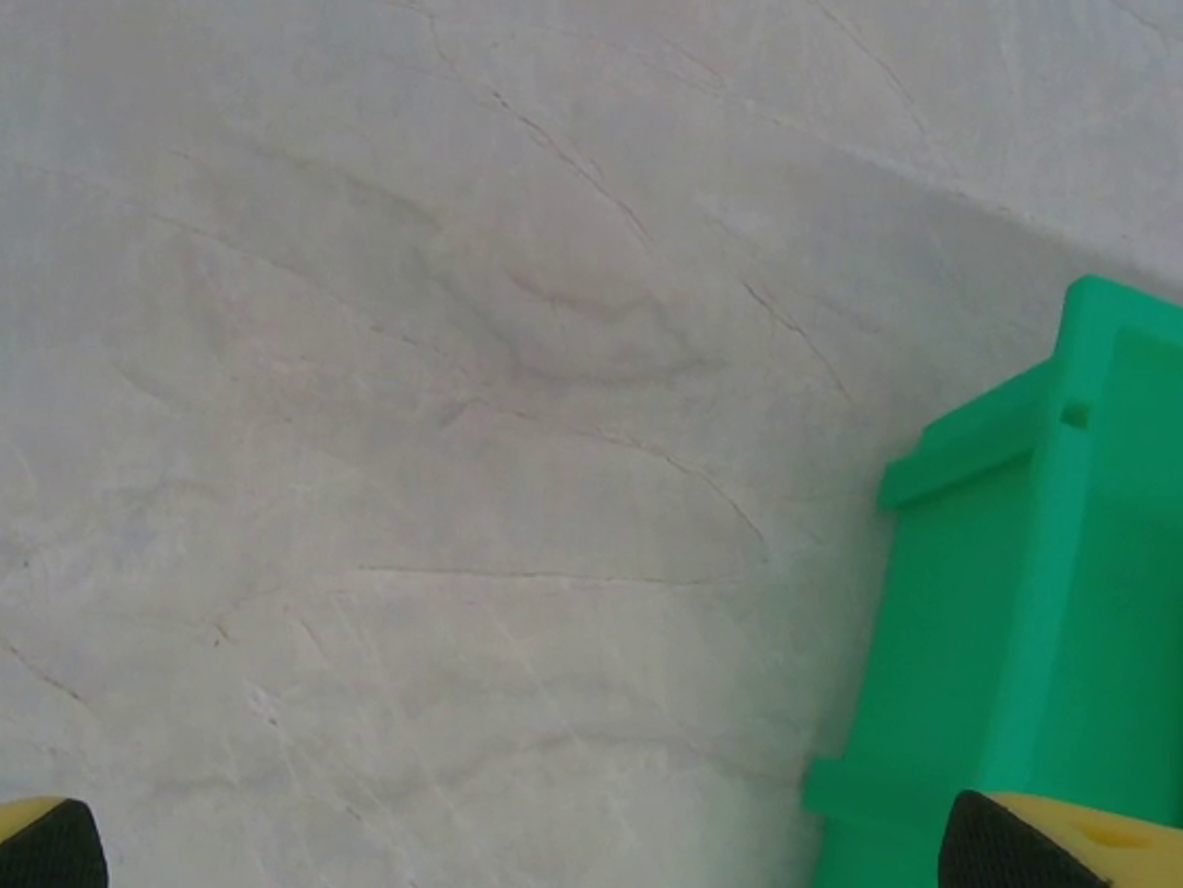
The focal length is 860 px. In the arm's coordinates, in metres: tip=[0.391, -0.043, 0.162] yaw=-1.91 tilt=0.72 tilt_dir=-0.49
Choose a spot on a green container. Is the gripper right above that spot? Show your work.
Green container: pixel (1048, 657)
Where the gripper would land: (447, 785)
Error right in the image ~ 0.118 m
Error up in the image ~ 0.027 m
Image right, in the arm's axes = (cos(yaw), sin(yaw)) = (cos(-1.91), sin(-1.91)) = (-0.333, -0.943)
Image up, in the arm's axes = (-sin(yaw), cos(yaw)) = (0.943, -0.333)
Move = error right * image right + error up * image up = 0.118 * (-0.333, -0.943) + 0.027 * (0.943, -0.333) = (-0.014, -0.120) m
Goal = tip + move = (0.391, -0.043) + (-0.014, -0.120) = (0.377, -0.163) m
Distance to move = sqrt((-0.014)**2 + (-0.120)**2) = 0.121 m
Lined up (within 0.02 m)? 0.121 >= 0.02, so no
